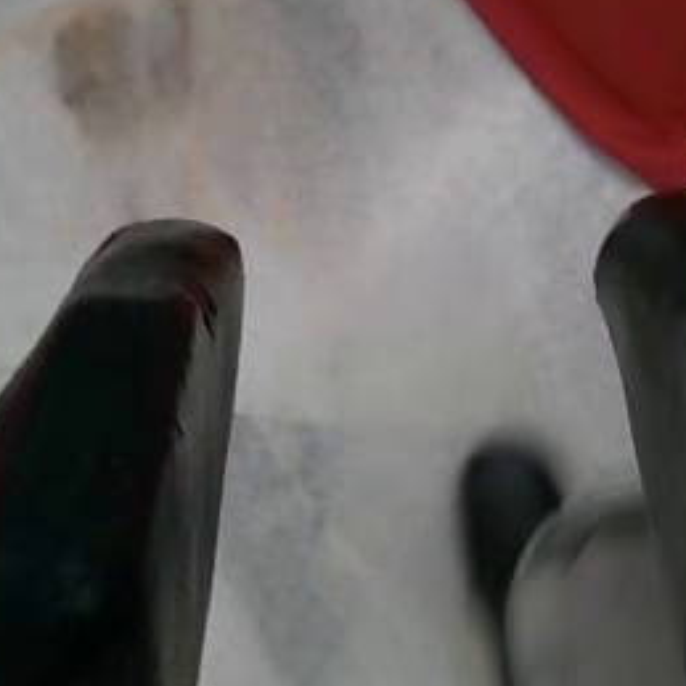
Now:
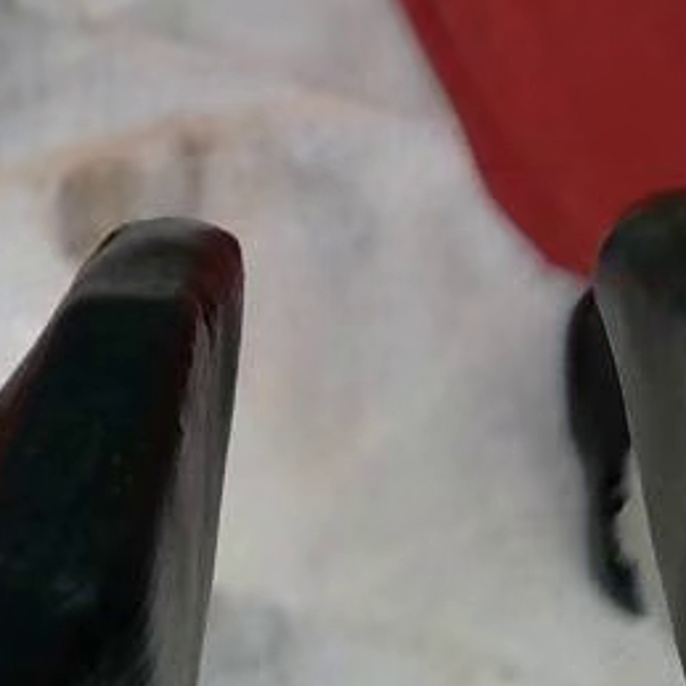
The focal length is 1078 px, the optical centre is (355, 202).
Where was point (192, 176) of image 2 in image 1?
[179, 15]
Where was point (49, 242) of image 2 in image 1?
[48, 96]
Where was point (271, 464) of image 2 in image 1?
[284, 282]
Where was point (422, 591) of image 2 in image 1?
[446, 388]
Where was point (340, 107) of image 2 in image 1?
out of view
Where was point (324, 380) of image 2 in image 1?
[327, 192]
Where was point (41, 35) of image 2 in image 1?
out of view
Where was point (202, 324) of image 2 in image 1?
on the gripper
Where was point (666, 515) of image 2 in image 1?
on the gripper
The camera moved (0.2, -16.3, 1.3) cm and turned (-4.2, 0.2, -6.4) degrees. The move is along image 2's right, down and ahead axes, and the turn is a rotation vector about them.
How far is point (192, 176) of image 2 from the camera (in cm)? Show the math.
Match in image 1: (179, 15)
Lens distortion: small
Without the rotation = (179, 15) rotated by (4.2, -0.2, 6.4) degrees = (199, -87)
Disparity in y = -87 - 176 = -263 px
Pixels from centre = -87 - 202 = -289 px
Depth = (focal length · move down - pixels from centre · move ahead) / disparity = (1078 · (-16.3) - (-289) · 1.3) / (-263) = (-17571.4 - (-375.7)) / (-263) = -17195.7 / (-263) = 65.4 cm
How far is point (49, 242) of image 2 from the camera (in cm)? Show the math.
Match in image 1: (48, 96)
Lens distortion: small
Without the rotation = (48, 96) rotated by (4.2, -0.2, 6.4) degrees = (59, -19)
Disparity in y = -19 - 242 = -261 px
Pixels from centre = -19 - 202 = -221 px
Depth = (focal length · move down - pixels from centre · move ahead) / disparity = (1078 · (-16.3) - (-221) · 1.3) / (-261) = (-17571.4 - (-287.3)) / (-261) = -17284.1 / (-261) = 66.2 cm
